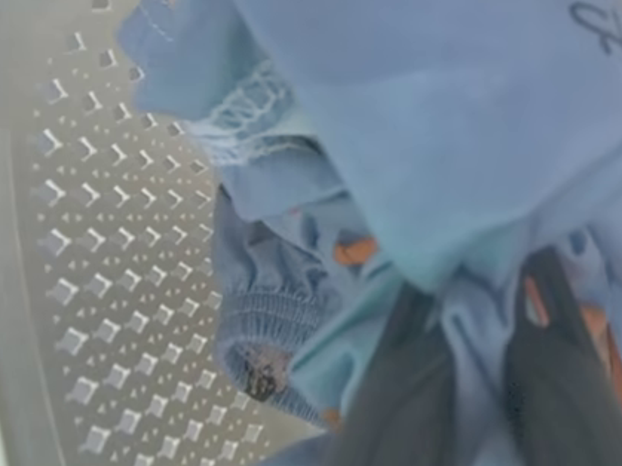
[request] Need depth of point (101, 177) from the camera. Give it in mm.
[reply] Estimated at 208mm.
[request] If I drew a straight line from point (155, 270) to point (123, 178), how long would it be (mm)?
[reply] 28mm or so.
[request] How far back from the lens is point (123, 178) (mm)?
[reply] Looks like 215mm.
[request] Please estimate how far point (126, 353) lies from point (101, 177). Give it in mm.
[reply] roughly 46mm
[request] Judging from the image, how far is point (77, 141) from point (162, 364) (mm)?
[reply] Looks like 65mm.
[request] Estimate depth: point (126, 353). Give it in mm.
[reply] It's about 212mm away.
